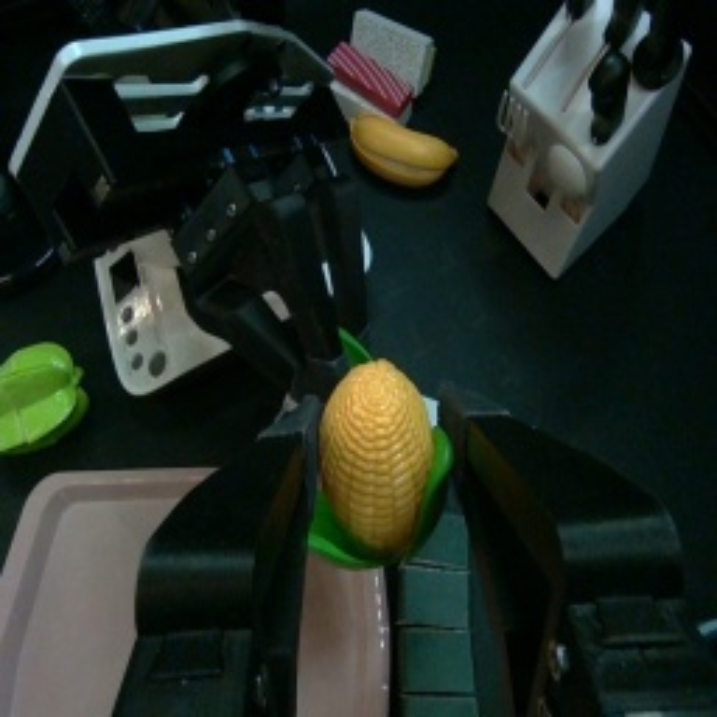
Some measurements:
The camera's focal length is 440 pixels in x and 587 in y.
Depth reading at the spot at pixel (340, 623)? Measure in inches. Roughly 10 in
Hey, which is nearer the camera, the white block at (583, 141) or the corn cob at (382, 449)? The corn cob
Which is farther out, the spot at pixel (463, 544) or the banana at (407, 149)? The banana at (407, 149)
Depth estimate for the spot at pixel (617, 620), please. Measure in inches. Roughly 3 in
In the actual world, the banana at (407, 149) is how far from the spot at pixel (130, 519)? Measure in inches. Roughly 12 in
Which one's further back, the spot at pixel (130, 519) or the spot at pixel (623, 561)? The spot at pixel (130, 519)
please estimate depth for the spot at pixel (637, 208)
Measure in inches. Roughly 15 in
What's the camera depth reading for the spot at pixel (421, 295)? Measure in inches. Roughly 14 in
